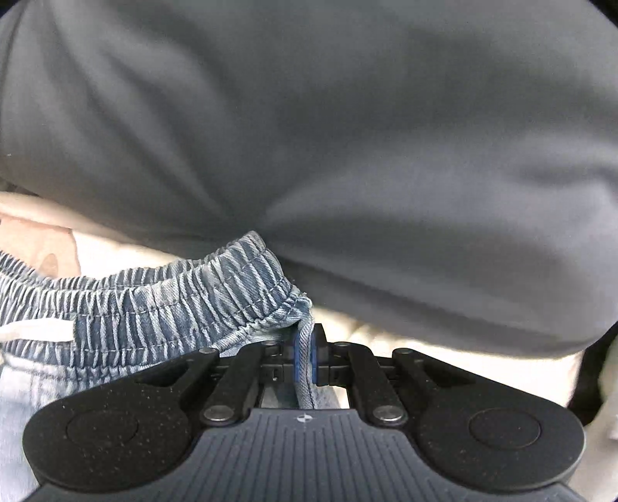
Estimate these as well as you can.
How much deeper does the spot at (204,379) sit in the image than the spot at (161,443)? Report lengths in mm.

That's about 33 mm.

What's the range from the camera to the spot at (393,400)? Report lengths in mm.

The depth is 64 mm.

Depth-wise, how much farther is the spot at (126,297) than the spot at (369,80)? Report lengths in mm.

Close to 46 mm.

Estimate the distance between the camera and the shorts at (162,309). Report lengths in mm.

Approximately 150 mm.

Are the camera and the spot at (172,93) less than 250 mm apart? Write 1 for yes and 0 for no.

1

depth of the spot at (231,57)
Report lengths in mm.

It's about 118 mm away.

